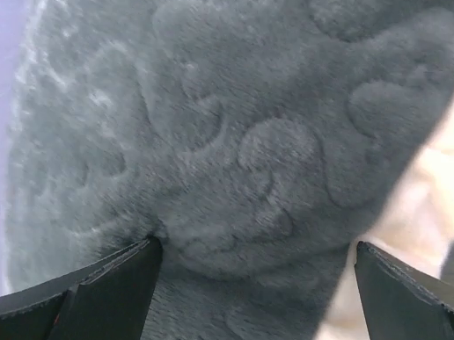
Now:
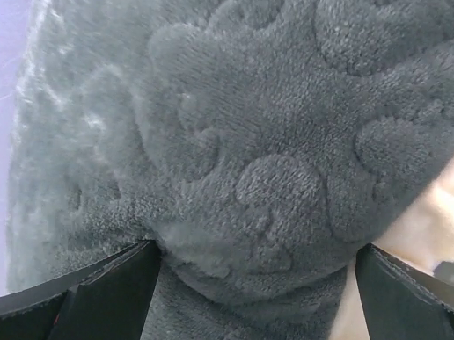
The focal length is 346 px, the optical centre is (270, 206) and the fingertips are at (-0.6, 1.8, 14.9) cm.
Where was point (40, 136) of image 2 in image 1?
[46, 119]
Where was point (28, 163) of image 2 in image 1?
[33, 148]
